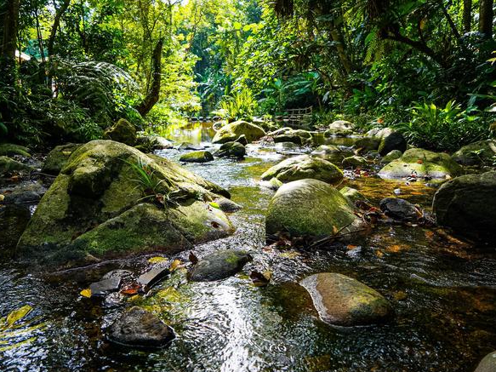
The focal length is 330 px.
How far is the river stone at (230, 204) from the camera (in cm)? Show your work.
Edge pixels: (216, 199), (239, 210)
True size ≈ 34.8 cm
Apparent size = √((239 − 216)² + (210 − 199)²) = 25 px
Distance = focal length × true size ÷ apparent size = 330 × 34.8 ÷ 25 = 459.4 cm
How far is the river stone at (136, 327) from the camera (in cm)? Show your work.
Edge pixels: (113, 321), (174, 338)
True size ≈ 36.3 cm
Apparent size = √((174 − 113)² + (338 − 321)²) = 63 px
Distance = focal length × true size ÷ apparent size = 330 × 36.3 ÷ 63 = 190.1 cm
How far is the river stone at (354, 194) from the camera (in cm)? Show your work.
Edge pixels: (343, 186), (363, 201)
True size ≈ 33.0 cm
Apparent size = √((363 − 343)² + (201 − 186)²) = 25 px
Distance = focal length × true size ÷ apparent size = 330 × 33.0 ÷ 25 = 435.6 cm
